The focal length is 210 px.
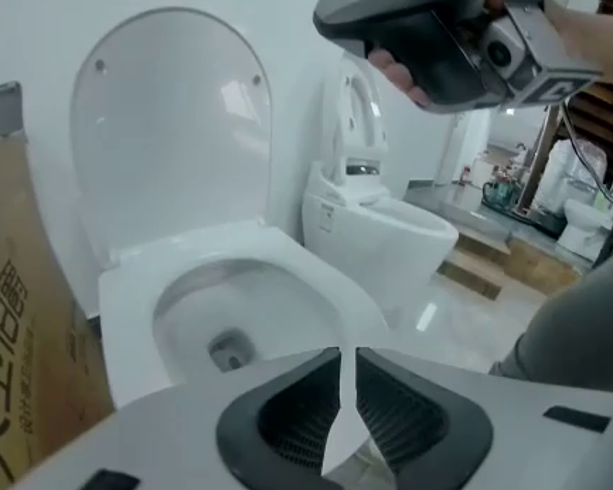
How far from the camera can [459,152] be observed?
2636 mm

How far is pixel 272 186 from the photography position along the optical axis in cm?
86.3

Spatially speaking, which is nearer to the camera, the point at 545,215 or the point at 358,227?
the point at 358,227

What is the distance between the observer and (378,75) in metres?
0.964

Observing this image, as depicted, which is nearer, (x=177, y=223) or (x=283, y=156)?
(x=177, y=223)

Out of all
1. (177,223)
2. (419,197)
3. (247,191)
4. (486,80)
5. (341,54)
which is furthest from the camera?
(419,197)

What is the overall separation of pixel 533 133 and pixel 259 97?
17.408 ft

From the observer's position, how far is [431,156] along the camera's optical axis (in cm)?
198.1

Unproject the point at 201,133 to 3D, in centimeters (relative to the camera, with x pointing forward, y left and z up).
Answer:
(35.1, 19.4, 19.6)

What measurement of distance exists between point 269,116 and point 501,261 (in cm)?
159.1

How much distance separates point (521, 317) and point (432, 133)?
1.846 meters

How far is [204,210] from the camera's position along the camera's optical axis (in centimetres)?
41.2

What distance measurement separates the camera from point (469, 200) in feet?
7.111

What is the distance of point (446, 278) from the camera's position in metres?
1.092

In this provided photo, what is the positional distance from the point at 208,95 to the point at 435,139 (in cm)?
234.2

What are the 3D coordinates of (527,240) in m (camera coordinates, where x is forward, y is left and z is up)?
(1.114, -1.678, 0.033)

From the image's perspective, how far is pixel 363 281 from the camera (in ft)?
2.626

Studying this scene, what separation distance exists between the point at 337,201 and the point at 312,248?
0.273 m

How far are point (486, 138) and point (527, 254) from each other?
4.230 meters

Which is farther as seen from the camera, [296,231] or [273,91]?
[296,231]

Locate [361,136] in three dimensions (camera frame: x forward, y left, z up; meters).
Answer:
(0.826, -0.223, 0.465)

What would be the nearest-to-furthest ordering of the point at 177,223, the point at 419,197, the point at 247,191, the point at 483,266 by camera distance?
the point at 177,223, the point at 247,191, the point at 483,266, the point at 419,197

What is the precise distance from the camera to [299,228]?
107.7cm
